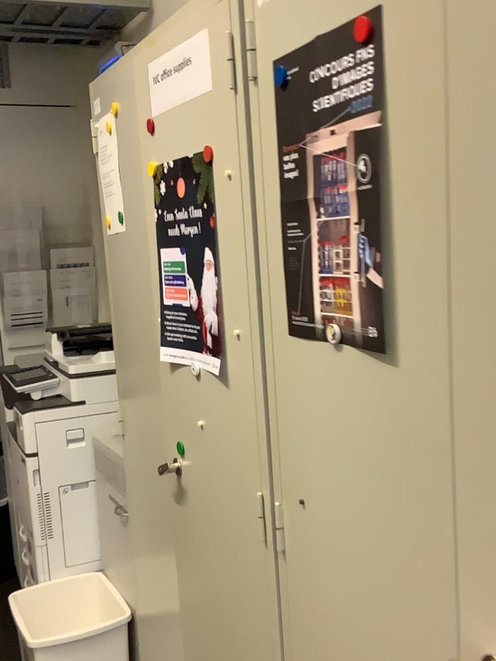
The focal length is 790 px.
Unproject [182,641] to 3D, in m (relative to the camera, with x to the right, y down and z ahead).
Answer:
(-0.16, 0.76, 1.92)

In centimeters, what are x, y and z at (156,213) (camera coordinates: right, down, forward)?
(-20, -25, 171)

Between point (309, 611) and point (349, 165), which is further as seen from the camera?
point (309, 611)

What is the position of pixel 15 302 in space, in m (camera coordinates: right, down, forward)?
(-1.21, -0.14, 4.12)

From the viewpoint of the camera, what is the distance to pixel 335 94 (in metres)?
1.05

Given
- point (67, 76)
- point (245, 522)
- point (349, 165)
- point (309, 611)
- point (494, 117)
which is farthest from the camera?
point (67, 76)

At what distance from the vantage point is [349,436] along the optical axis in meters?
1.12

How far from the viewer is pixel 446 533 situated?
931mm

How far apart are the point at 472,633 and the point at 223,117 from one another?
92 cm

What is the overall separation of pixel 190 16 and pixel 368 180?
2.10 ft

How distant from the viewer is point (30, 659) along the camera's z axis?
2.41 m

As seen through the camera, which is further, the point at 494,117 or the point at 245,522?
the point at 245,522

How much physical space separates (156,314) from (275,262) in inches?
22.9

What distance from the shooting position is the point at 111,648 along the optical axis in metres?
2.40

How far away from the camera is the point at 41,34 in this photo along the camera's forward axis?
3432 millimetres

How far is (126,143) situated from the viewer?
76.9 inches

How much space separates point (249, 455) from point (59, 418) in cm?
143

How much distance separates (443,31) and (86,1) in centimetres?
248

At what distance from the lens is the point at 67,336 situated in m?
2.89

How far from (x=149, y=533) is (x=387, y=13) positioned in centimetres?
148

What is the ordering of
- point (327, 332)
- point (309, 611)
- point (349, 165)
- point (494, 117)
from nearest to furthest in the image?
point (494, 117), point (349, 165), point (327, 332), point (309, 611)

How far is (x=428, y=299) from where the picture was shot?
93cm

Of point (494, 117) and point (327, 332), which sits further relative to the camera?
point (327, 332)
